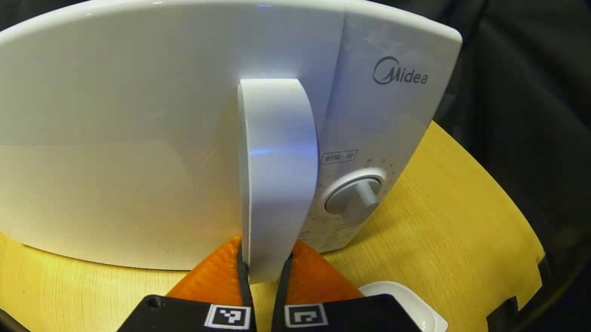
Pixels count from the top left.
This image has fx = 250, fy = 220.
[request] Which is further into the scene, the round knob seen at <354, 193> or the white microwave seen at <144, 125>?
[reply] round knob
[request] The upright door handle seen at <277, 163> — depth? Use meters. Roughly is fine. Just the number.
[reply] 0.07
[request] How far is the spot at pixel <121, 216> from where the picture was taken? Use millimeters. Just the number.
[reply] 120
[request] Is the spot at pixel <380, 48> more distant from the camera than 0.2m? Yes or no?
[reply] No
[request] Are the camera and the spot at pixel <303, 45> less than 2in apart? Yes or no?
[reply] No
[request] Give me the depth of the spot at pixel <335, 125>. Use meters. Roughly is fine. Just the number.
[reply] 0.11
